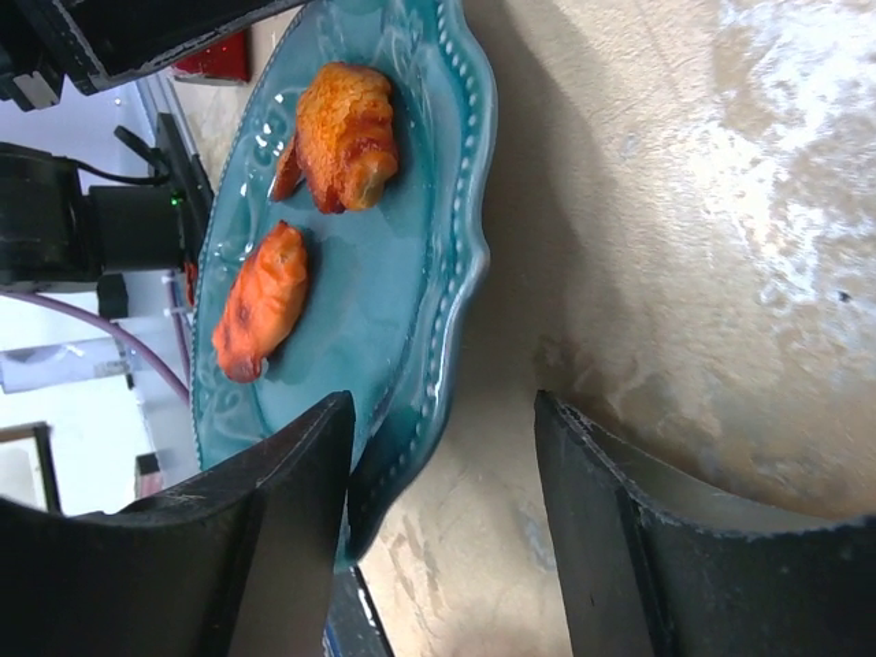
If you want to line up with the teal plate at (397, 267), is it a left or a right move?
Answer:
left
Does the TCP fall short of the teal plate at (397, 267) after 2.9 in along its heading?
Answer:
no
